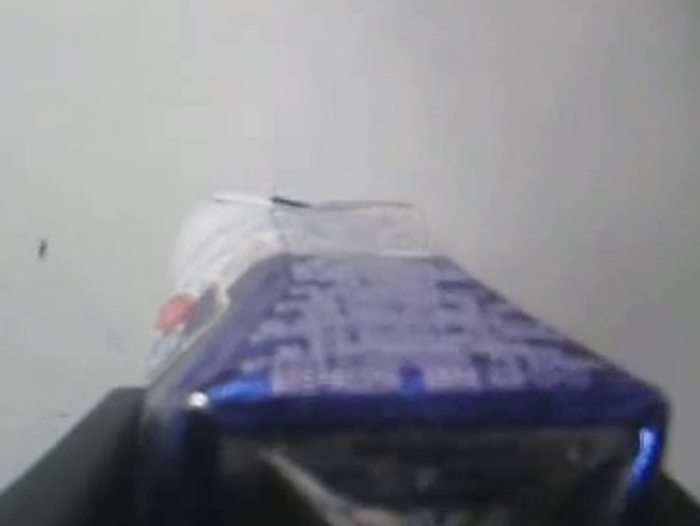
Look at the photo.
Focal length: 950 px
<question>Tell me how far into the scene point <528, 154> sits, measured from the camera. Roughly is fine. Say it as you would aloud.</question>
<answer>Twenty-five centimetres</answer>
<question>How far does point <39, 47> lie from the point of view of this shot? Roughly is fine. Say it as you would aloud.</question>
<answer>Twenty-four centimetres</answer>
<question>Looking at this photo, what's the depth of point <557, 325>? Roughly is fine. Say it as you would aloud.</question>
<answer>Twenty-five centimetres</answer>
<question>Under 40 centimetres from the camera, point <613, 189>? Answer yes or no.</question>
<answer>Yes</answer>
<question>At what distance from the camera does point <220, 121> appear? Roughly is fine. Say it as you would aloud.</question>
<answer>Twenty-four centimetres</answer>
